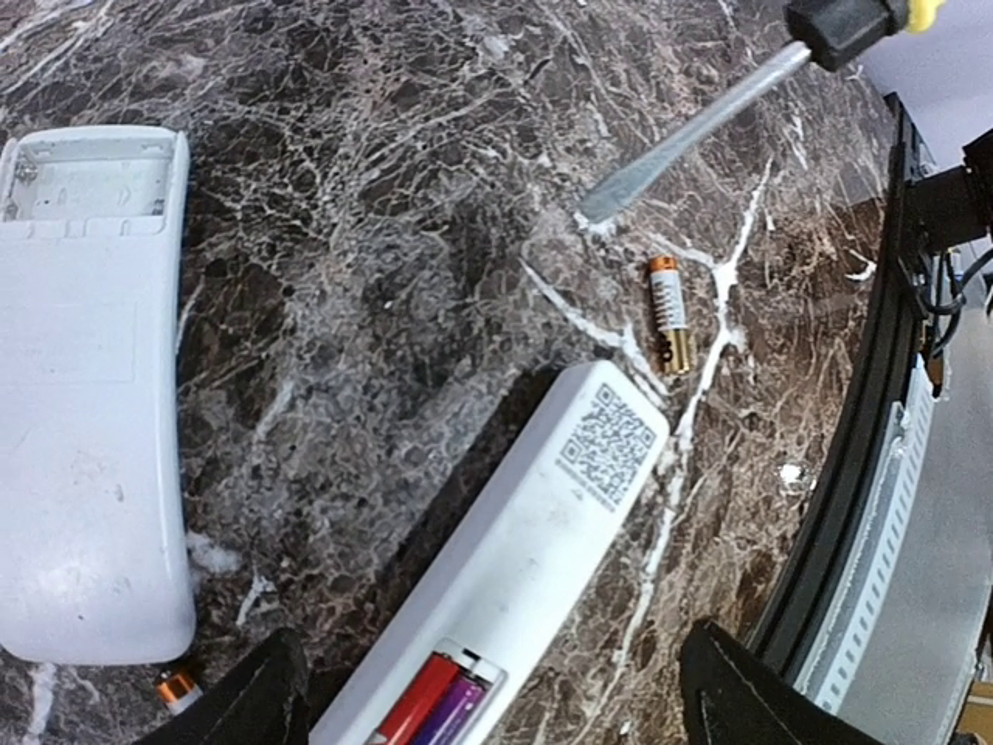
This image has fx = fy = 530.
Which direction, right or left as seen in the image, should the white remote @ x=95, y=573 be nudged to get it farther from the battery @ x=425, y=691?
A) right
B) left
B
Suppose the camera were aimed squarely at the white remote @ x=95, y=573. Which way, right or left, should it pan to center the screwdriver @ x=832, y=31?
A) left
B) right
B
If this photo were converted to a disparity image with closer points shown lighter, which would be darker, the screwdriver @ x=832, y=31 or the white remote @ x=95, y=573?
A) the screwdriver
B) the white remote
B
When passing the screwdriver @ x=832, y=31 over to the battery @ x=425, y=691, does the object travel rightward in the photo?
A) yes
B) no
B
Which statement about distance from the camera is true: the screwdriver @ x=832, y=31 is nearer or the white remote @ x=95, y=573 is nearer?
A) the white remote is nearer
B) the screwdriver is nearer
B
